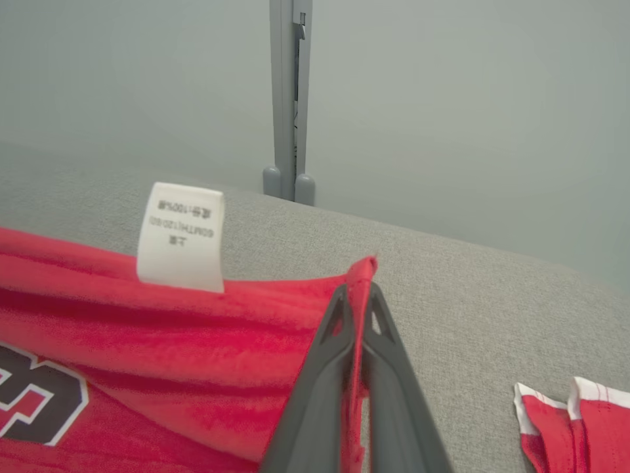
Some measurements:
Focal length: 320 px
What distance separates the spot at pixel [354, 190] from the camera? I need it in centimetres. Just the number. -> 66.8
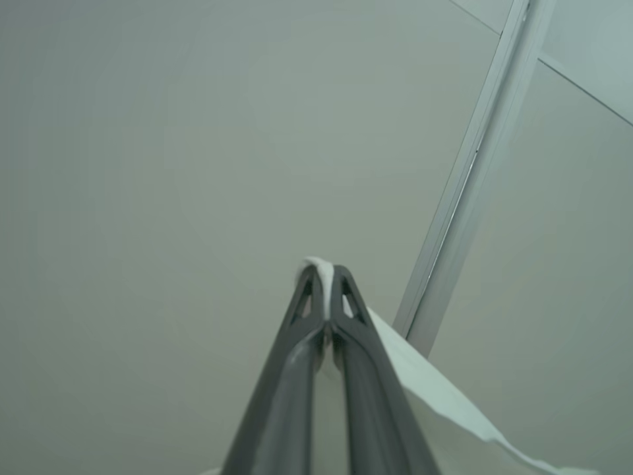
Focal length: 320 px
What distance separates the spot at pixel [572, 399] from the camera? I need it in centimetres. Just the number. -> 52.6
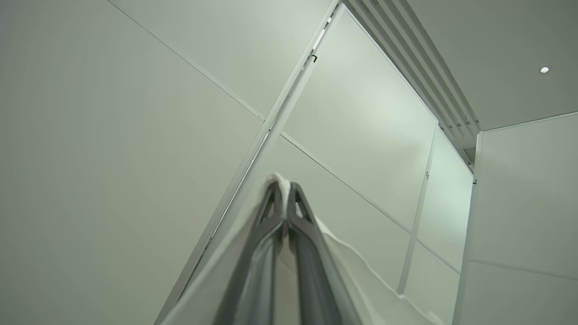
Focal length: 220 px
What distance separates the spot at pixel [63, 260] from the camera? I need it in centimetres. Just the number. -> 49.2
